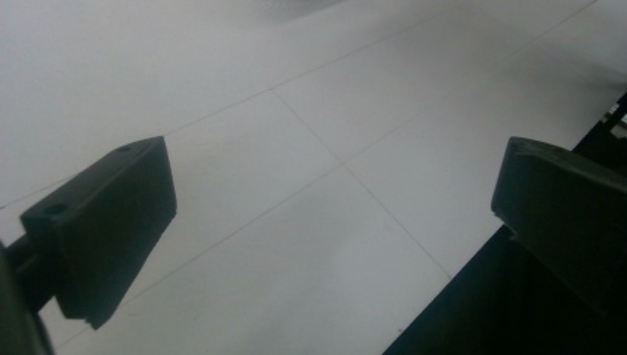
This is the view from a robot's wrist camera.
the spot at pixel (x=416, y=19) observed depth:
0.36 metres
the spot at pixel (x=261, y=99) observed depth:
0.27 metres
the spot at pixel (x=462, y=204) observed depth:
0.24 metres
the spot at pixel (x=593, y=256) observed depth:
0.06 metres
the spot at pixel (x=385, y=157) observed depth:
0.25 metres
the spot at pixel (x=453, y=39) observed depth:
0.35 metres
